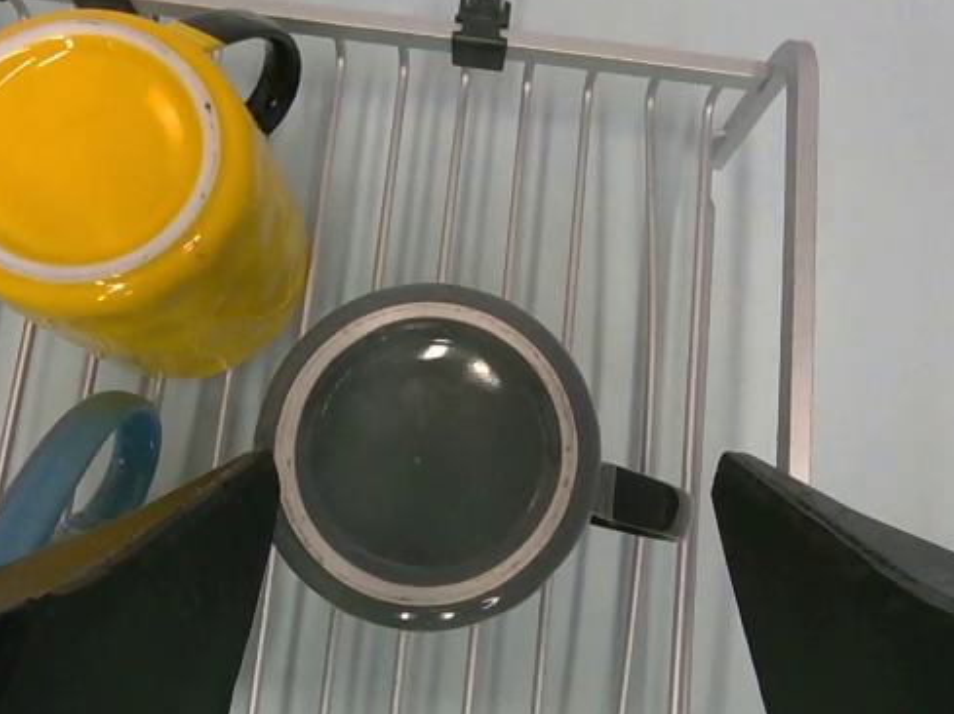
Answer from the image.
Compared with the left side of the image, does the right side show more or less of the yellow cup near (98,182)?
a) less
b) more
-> a)
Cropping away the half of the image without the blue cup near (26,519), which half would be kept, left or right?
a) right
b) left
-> b)
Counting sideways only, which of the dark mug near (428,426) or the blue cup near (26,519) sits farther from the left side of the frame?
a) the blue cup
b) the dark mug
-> b)
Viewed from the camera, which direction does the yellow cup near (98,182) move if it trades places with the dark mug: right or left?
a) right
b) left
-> a)
